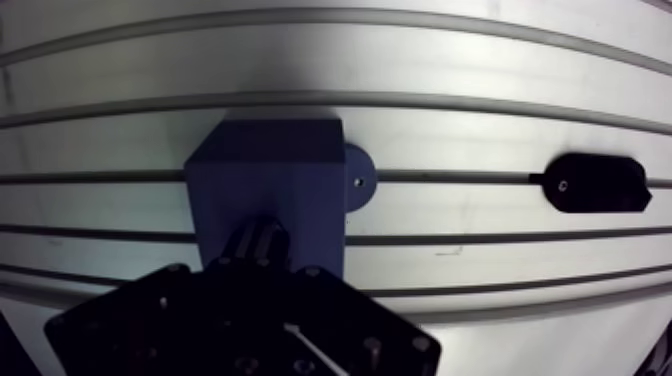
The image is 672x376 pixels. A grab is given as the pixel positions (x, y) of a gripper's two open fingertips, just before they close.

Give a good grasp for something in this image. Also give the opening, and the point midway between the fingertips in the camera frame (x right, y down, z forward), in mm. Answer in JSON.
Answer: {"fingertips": [[590, 217], [607, 148]], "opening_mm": 58, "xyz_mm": [202, -11, 239]}

